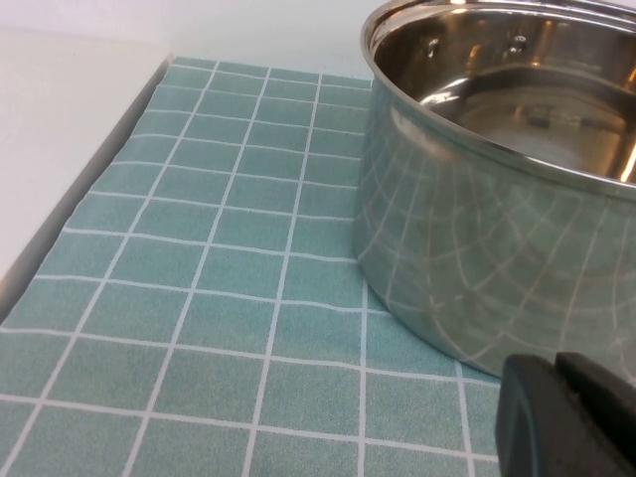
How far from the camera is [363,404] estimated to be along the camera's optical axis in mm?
303

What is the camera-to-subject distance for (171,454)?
10.78 inches

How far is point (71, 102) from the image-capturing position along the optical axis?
1.713ft

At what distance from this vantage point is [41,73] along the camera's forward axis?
0.56 meters

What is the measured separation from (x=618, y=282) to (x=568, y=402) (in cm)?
18.2

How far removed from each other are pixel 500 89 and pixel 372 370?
0.785ft

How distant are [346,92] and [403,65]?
8.22 inches

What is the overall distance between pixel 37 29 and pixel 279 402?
53.3 centimetres

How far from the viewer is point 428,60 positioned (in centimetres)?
40.1

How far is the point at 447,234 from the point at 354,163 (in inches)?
8.48

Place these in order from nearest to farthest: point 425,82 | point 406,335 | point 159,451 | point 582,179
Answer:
1. point 582,179
2. point 159,451
3. point 406,335
4. point 425,82

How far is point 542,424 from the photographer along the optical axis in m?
0.09

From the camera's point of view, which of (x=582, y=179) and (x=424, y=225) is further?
(x=424, y=225)

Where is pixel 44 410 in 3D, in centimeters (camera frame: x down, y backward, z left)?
(7.8, -28.6, 12.8)

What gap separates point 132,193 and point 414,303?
0.737 feet

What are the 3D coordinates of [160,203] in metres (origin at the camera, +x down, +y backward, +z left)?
(-0.031, -0.424, 0.108)

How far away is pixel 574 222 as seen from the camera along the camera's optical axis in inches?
9.18

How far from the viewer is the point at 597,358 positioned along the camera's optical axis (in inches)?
11.19

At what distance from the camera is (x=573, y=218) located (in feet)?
0.76

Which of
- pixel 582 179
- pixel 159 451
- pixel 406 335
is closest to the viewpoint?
pixel 582 179

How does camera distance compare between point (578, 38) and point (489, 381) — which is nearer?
point (489, 381)

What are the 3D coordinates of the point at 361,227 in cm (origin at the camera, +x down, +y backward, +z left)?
(-1.2, -36.6, -2.9)

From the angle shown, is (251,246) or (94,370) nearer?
(94,370)
